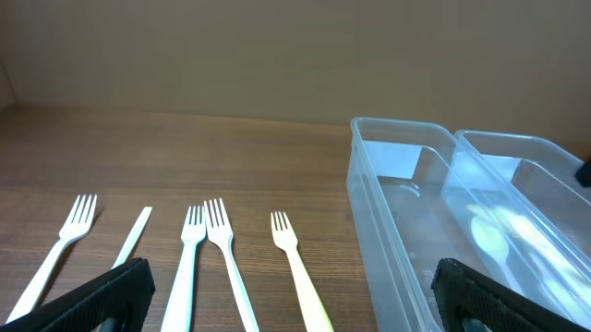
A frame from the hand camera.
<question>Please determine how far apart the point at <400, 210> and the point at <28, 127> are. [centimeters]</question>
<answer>Just about 62.3 cm.</answer>
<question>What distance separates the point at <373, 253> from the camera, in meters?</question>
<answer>I'd estimate 0.276 m.</answer>
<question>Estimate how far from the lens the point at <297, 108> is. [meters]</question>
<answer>0.611 m, roughly.</answer>
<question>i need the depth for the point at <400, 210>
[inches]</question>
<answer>The depth is 15.8 in.</answer>
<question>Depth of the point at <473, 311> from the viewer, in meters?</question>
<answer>It's 0.076 m away.</answer>
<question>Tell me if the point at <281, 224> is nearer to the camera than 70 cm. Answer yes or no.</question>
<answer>Yes</answer>
